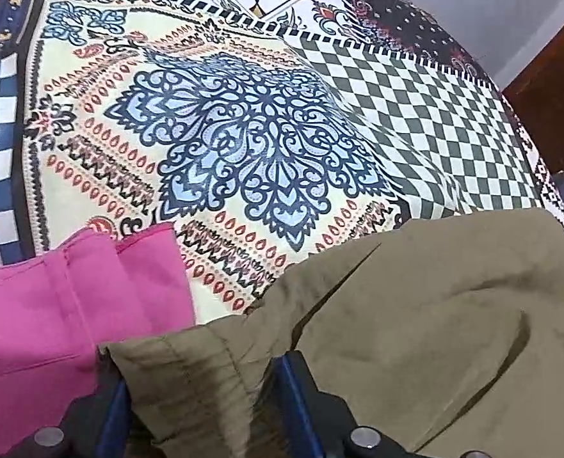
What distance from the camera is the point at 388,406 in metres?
0.14

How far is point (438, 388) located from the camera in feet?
0.48

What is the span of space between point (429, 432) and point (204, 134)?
0.16 metres

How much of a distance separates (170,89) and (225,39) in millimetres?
96

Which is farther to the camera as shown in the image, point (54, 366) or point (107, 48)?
point (107, 48)

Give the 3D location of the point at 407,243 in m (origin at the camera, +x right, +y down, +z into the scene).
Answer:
(0.054, 0.005, 0.164)

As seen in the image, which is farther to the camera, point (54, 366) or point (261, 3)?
point (261, 3)

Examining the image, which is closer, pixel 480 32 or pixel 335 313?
pixel 335 313

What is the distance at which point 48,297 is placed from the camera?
0.12m

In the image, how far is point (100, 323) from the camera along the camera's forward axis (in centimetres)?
12.0

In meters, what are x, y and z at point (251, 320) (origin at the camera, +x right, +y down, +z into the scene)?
(-0.010, 0.031, 0.132)

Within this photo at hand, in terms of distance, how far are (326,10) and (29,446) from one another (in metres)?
0.37

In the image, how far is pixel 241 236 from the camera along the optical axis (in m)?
0.16

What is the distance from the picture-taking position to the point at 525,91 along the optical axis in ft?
5.80

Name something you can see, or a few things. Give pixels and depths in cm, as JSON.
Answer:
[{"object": "gathered waistband", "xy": [201, 396], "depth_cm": 10.9}, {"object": "patterned bedspread", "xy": [241, 121], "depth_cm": 17.5}]

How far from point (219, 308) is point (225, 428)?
5.1 centimetres

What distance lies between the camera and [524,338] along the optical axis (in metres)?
0.18

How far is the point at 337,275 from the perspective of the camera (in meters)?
0.15
